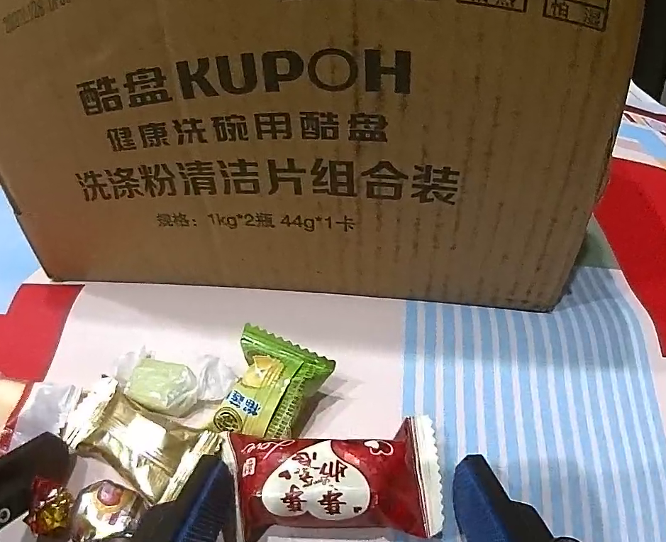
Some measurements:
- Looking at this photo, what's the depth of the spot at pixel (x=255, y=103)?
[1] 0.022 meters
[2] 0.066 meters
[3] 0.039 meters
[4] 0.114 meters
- [4] 0.114 meters
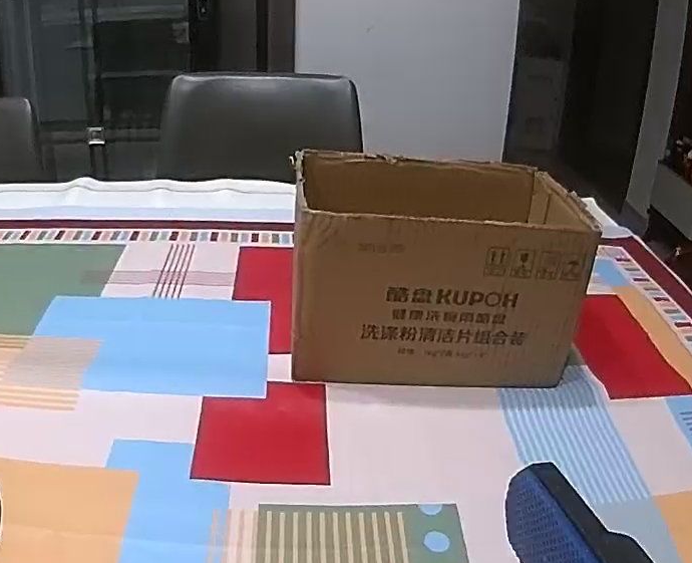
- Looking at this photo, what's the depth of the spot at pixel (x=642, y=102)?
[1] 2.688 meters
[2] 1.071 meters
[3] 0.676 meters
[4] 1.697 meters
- [1] 2.688 meters
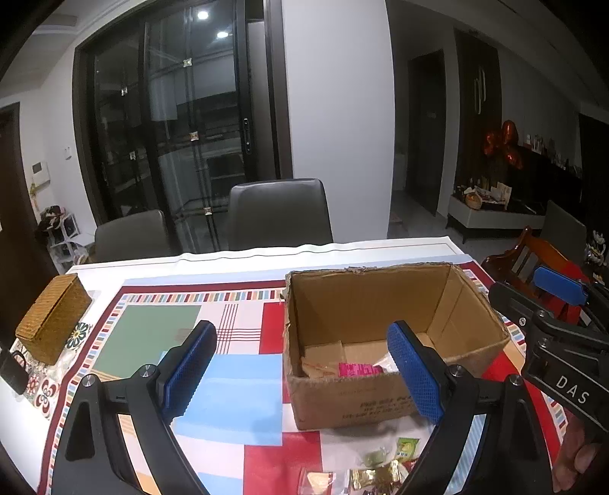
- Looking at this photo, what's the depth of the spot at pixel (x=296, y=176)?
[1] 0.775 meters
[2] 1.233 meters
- [2] 1.233 meters
